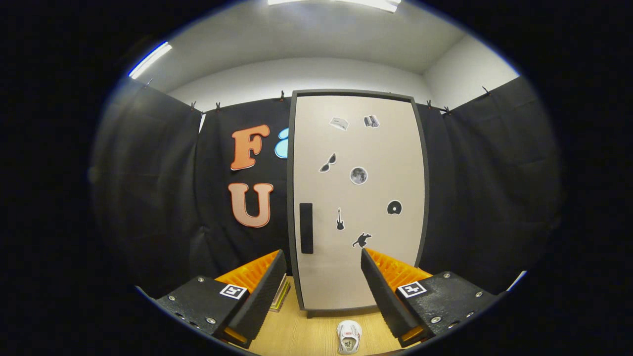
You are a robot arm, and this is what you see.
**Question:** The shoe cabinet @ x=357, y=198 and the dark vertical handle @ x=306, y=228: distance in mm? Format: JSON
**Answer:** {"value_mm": 162}

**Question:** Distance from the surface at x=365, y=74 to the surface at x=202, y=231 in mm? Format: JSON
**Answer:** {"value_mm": 2035}

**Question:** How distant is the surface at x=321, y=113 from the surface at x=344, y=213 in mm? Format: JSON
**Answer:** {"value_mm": 326}

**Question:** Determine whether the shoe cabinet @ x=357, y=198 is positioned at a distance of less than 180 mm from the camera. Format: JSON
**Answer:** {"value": false}

